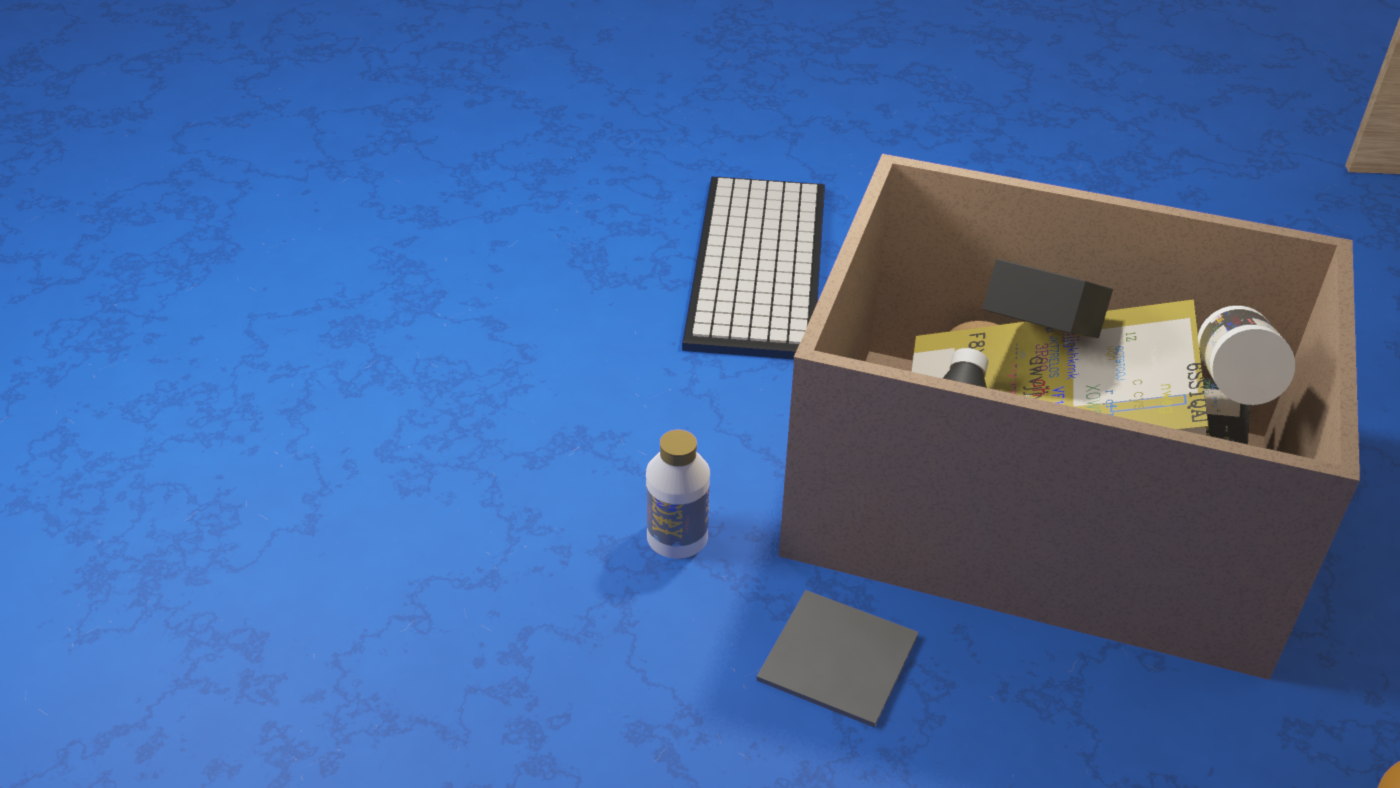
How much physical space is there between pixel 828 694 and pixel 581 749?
0.193m

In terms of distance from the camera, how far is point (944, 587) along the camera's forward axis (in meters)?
1.170

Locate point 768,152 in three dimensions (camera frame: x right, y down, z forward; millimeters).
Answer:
(81, -286, 1691)

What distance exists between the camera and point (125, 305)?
1.451 meters

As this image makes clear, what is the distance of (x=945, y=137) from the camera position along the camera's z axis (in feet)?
5.652

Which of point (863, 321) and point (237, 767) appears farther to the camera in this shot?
point (863, 321)

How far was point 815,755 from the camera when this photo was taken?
3.480 feet

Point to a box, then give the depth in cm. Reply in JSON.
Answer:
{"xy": [1047, 299], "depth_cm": 114.2}

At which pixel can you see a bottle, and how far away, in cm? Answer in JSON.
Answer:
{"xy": [677, 497], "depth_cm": 115.7}

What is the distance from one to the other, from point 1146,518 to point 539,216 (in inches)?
30.98

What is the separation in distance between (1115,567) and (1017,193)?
0.346m

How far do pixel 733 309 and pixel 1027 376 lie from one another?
1.152 feet

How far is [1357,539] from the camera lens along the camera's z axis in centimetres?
123.5

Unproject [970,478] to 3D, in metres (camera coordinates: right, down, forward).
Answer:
(0.206, 0.064, 1.085)

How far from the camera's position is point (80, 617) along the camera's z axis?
45.16 inches

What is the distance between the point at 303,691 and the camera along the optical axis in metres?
1.096

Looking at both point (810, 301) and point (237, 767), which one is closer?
point (237, 767)

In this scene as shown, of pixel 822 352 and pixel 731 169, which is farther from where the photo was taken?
pixel 731 169

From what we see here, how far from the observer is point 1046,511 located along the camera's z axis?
1.082 meters
